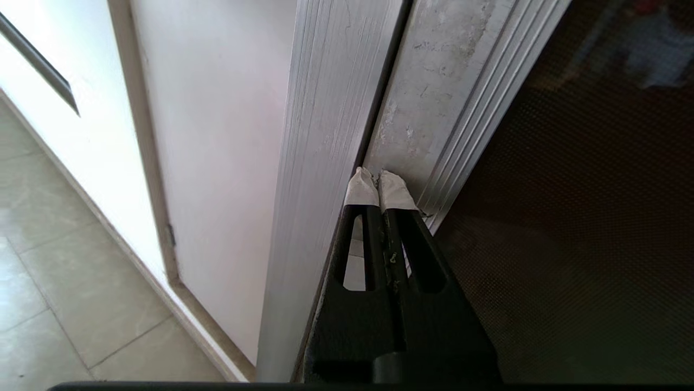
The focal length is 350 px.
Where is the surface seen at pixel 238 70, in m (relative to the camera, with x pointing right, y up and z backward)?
(-0.145, 0.165, -0.454)

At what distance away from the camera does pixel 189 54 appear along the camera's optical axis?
0.511m

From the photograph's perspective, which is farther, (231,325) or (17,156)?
(17,156)

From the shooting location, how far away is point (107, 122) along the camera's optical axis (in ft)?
2.675

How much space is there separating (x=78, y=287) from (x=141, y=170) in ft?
2.672

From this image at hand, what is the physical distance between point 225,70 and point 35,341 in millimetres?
1277

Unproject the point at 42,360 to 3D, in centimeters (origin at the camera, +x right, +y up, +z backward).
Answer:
(-98.5, -52.4, -111.2)

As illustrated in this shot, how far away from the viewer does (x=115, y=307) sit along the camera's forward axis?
49.81 inches

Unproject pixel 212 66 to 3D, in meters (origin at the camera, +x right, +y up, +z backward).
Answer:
(-0.191, 0.183, -0.488)

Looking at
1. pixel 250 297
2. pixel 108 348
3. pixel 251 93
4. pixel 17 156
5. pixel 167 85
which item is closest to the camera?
pixel 251 93

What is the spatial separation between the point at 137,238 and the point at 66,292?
37.8cm

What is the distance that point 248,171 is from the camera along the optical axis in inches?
21.91

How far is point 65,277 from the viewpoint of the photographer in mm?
1311

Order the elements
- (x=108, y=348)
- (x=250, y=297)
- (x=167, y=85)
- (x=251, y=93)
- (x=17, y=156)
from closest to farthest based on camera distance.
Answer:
(x=251, y=93), (x=167, y=85), (x=250, y=297), (x=108, y=348), (x=17, y=156)

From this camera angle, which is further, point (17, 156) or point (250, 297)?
point (17, 156)

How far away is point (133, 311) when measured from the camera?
126.8 centimetres

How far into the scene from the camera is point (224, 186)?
25.19 inches

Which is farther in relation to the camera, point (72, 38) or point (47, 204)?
point (47, 204)

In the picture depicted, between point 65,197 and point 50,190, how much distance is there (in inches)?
3.54

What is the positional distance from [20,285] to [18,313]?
115 millimetres

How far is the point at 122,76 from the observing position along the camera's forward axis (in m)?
0.631

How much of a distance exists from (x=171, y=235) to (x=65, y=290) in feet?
2.060

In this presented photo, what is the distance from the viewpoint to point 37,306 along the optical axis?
122.3cm
